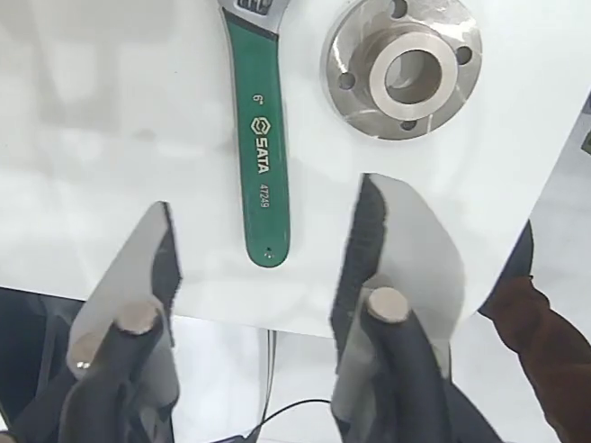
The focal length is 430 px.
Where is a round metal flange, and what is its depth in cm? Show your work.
Pixel: (404, 55)
Edges: (326, 62), (480, 62)
Span in pixels = 480 - 326 = 154 px
Physical span ≈ 5.7 cm
Depth = focal length * physical span / span in pixels = 430 * 5.7 / 154 = 15.9 cm
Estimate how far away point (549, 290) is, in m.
0.964
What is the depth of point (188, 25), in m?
0.164
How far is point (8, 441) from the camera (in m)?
0.072
